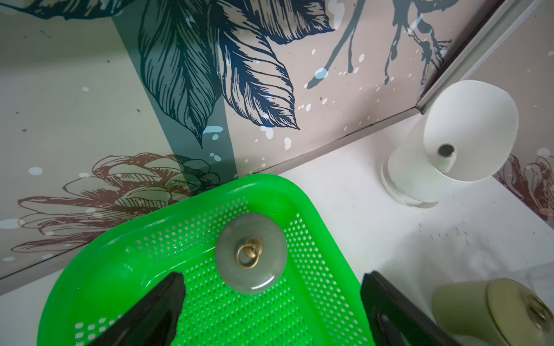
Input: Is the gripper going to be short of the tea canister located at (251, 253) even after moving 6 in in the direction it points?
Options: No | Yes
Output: No
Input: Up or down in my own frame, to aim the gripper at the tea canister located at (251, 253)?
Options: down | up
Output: down
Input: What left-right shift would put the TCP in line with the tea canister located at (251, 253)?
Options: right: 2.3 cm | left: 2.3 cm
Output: left: 2.3 cm
